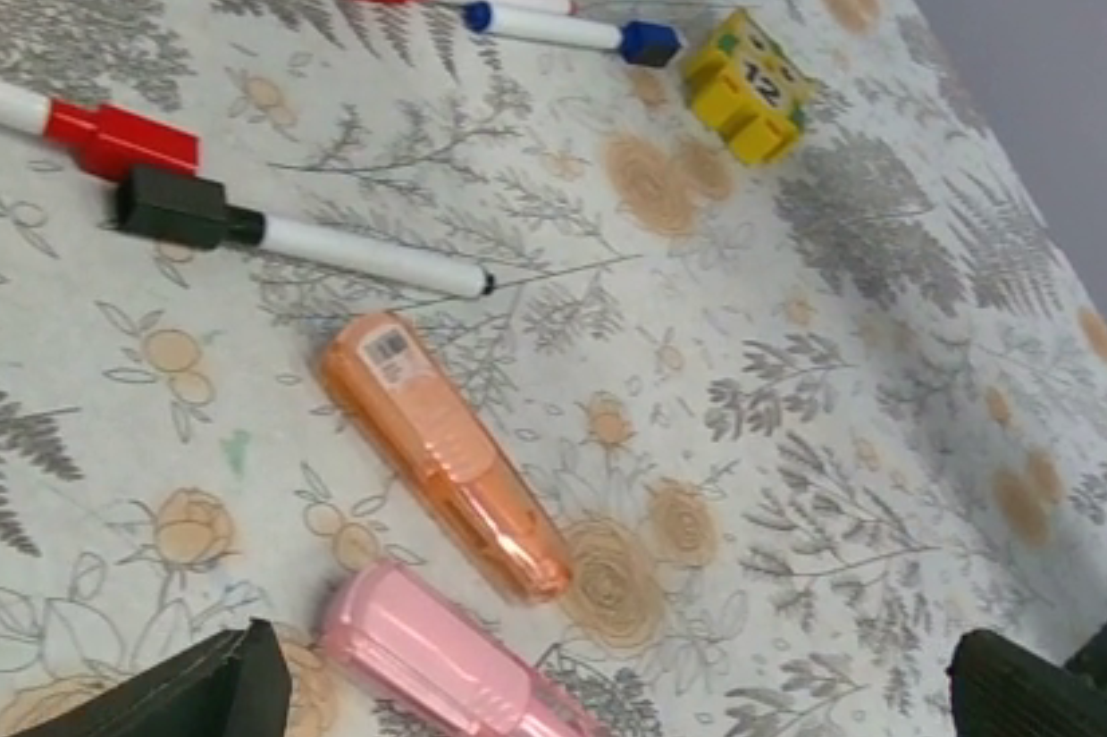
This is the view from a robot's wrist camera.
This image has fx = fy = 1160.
If the blue-capped marker seen at column 641, row 41 stays put, does the red-capped marker seen at column 113, row 138 need a nudge closer to the camera or farther from the camera to meet it?
farther
quick one: does the orange highlighter seen at column 389, row 384 move right or left to get to the red-capped marker seen at column 113, row 138?
left
For the blue-capped marker seen at column 641, row 41, the stationary target, which direction must the orange highlighter seen at column 389, row 384 be moved horizontally in the image?
right
The blue-capped marker seen at column 641, row 41 is where the orange highlighter seen at column 389, row 384 needs to go. Does it have to move closer to the camera or farther from the camera?
farther
Looking at this image, is the orange highlighter seen at column 389, row 384 too wide for a gripper whose fingers open to 1.5 inches? Return a boolean.
false
